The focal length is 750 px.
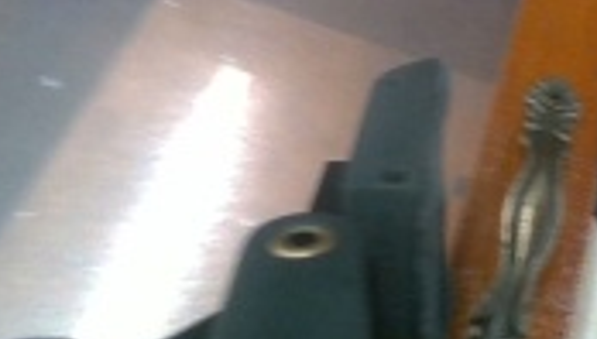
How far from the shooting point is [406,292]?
0.256ft

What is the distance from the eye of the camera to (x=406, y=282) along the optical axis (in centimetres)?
7.8

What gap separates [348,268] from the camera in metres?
0.070

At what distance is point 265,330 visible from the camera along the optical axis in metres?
0.065

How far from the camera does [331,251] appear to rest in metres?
0.073

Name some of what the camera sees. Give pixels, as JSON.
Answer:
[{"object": "small brass handle", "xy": [516, 244]}]

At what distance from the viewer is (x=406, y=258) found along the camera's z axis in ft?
0.254
